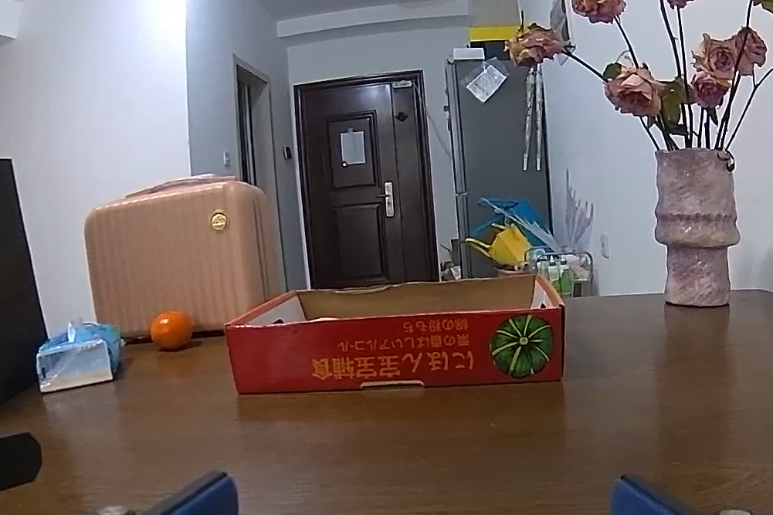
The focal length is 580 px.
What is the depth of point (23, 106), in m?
2.764
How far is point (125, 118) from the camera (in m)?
2.795
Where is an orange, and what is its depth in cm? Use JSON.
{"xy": [170, 330], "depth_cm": 77.9}
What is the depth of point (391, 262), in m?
5.208
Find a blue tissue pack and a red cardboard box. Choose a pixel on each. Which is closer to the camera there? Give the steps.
Blue tissue pack: pixel (77, 356), depth: about 62.2 cm
Red cardboard box: pixel (394, 354), depth: about 53.1 cm
Depths: 53.1 < 62.2
Closer: red cardboard box
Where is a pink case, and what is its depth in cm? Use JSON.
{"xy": [177, 257], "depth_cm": 83.2}
